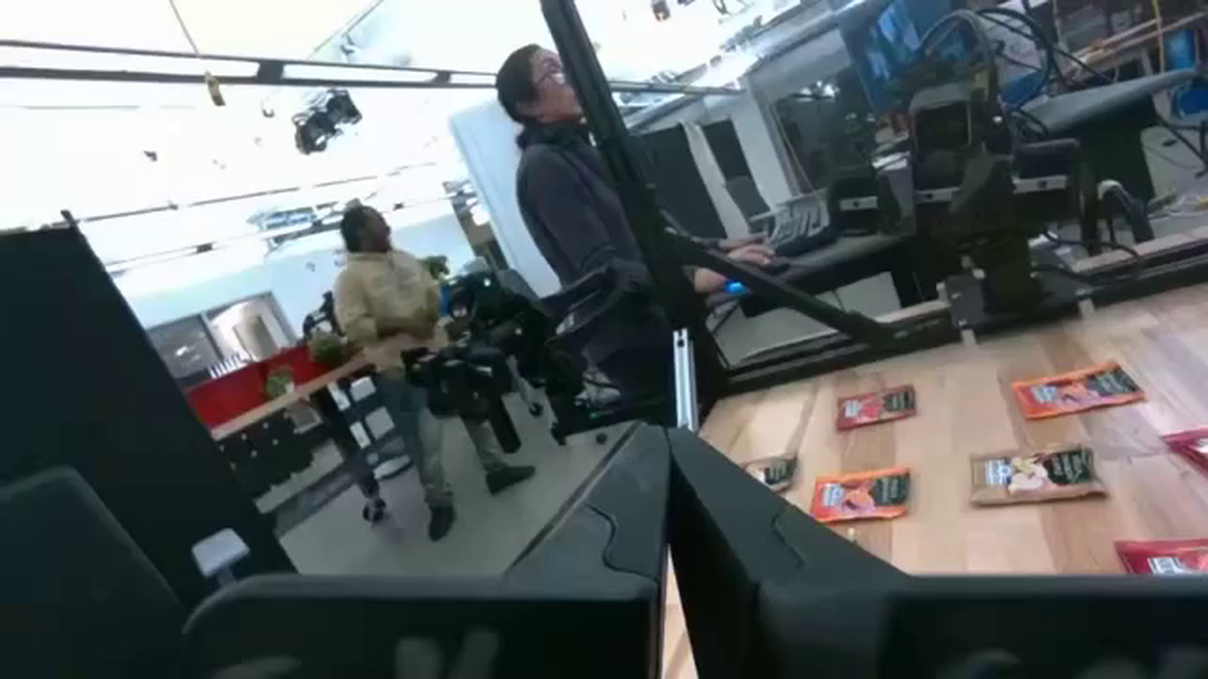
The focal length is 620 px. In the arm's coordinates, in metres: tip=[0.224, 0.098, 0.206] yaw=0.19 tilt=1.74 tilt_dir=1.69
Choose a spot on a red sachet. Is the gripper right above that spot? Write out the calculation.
Red sachet: pixel (1156, 557)
Spot straight below the gripper: below the picture
Gap right in the picture ≈ 0.212 m
Gap up in the picture ≈ 0.184 m
Picture right, in the arm's axes = (cos(yaw), sin(yaw)) = (cos(0.19), sin(0.19)) = (0.982, 0.189)
Picture up, in the arm's axes = (-sin(yaw), cos(yaw)) = (-0.189, 0.982)
Move = gap right × picture right + gap up × picture up = 0.212 × (0.982, 0.189) + 0.184 × (-0.189, 0.982) = (0.173, 0.221) m
Target = tip + move = (0.224, 0.098) + (0.173, 0.221) = (0.397, 0.319) m
Length of the move = √(0.173² + 0.221²) = 0.281 m
Lined up (within 0.02 m)? 0.281 ≥ 0.02, so no
